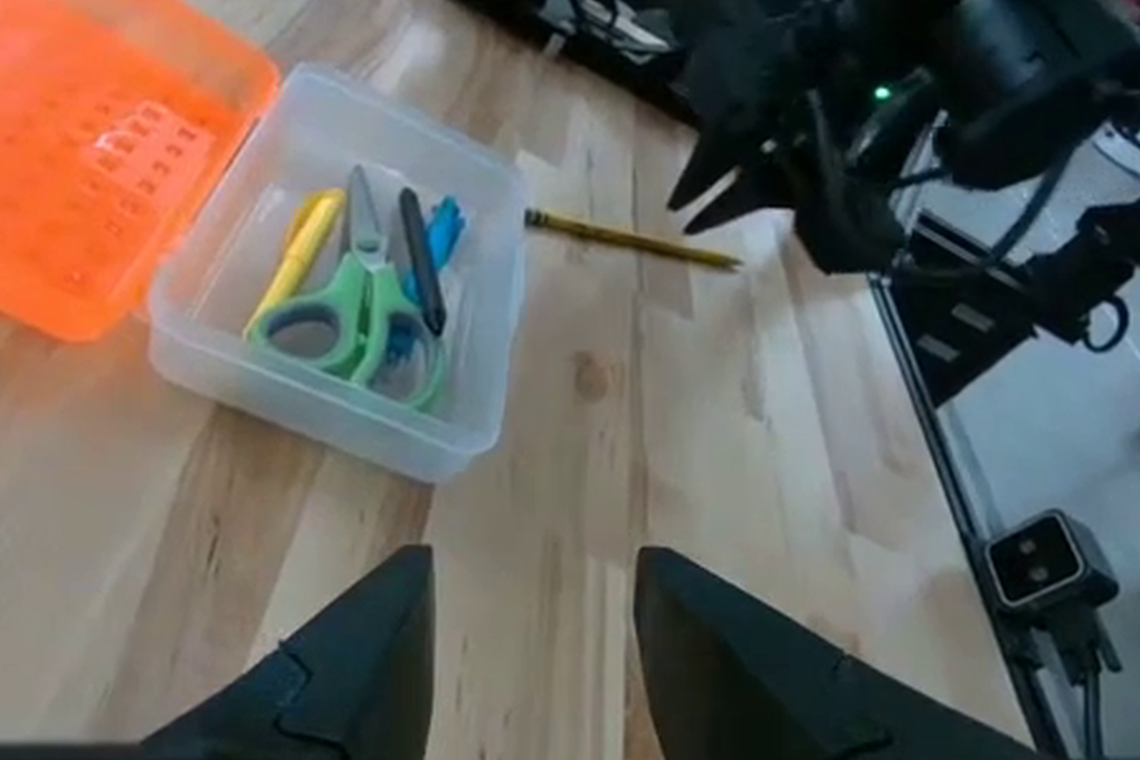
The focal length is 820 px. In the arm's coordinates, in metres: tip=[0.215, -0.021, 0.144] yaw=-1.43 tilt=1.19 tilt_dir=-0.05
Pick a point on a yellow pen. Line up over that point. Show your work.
Yellow pen: at (323, 209)
Where the gripper would land: below the image
Error right in the image ≈ -0.033 m
Error up in the image ≈ 0.279 m
Image right, in the arm's axes = (cos(yaw), sin(yaw)) = (cos(-1.43), sin(-1.43)) = (0.140, -0.990)
Image up, in the arm's axes = (-sin(yaw), cos(yaw)) = (0.990, 0.140)
Move = error right · image right + error up · image up = -0.033 · (0.140, -0.990) + 0.279 · (0.990, 0.140) = (0.272, 0.072) m
Target = tip + move = (0.215, -0.021) + (0.272, 0.072) = (0.487, 0.051) m
Distance to move = √(0.272² + 0.072²) = 0.281 m
Lined up before the move (within 0.02 m)? 0.281 ≥ 0.02, so no
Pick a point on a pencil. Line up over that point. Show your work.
Pencil: at (543, 221)
Where the gripper would land: below the image
Error right in the image ≈ 0.093 m
Error up in the image ≈ 0.380 m
Image right, in the arm's axes = (cos(yaw), sin(yaw)) = (cos(-1.43), sin(-1.43)) = (0.140, -0.990)
Image up, in the arm's axes = (-sin(yaw), cos(yaw)) = (0.990, 0.140)
Move = error right · image right + error up · image up = 0.093 · (0.140, -0.990) + 0.380 · (0.990, 0.140) = (0.389, -0.039) m
Target = tip + move = (0.215, -0.021) + (0.389, -0.039) = (0.604, -0.060) m
Distance to move = √(0.389² + (-0.039)²) = 0.391 m
Lined up before the move (within 0.02 m)? 0.391 ≥ 0.02, so no
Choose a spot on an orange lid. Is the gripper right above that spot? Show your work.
Orange lid: at (1, 125)
Where the gripper would land: below the image
Error right in the image ≈ -0.164 m
Error up in the image ≈ 0.262 m
Image right, in the arm's axes = (cos(yaw), sin(yaw)) = (cos(-1.43), sin(-1.43)) = (0.140, -0.990)
Image up, in the arm's axes = (-sin(yaw), cos(yaw)) = (0.990, 0.140)
Move = error right · image right + error up · image up = -0.164 · (0.140, -0.990) + 0.262 · (0.990, 0.140) = (0.236, 0.199) m
Target = tip + move = (0.215, -0.021) + (0.236, 0.199) = (0.451, 0.178) m
Distance to move = √(0.236² + 0.199²) = 0.309 m
Lined up (within 0.02 m)? 0.309 ≥ 0.02, so no
